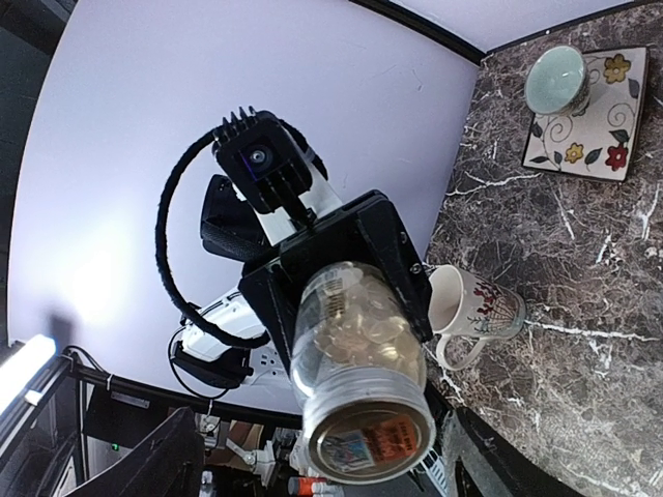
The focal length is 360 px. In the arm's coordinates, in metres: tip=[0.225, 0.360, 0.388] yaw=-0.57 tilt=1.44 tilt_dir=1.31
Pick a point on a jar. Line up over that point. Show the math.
Jar: pixel (357, 367)
Where the gripper would land: (323, 428)
Gap right in the image: about 0.010 m
Gap up in the image: about 0.017 m
Image right, in the arm's axes = (cos(yaw), sin(yaw)) = (cos(-0.57), sin(-0.57)) = (0.842, -0.540)
Image up, in the arm's axes = (-sin(yaw), cos(yaw)) = (0.540, 0.842)
Move = gap right * image right + gap up * image up = 0.010 * (0.842, -0.540) + 0.017 * (0.540, 0.842) = (0.018, 0.009) m
Goal = tip + move = (0.225, 0.360) + (0.018, 0.009) = (0.243, 0.369) m
Distance to move = sqrt(0.018^2 + 0.009^2) = 0.02012 m
Lined up before the move (within 0.02 m)? 0.02012 >= 0.02, so no
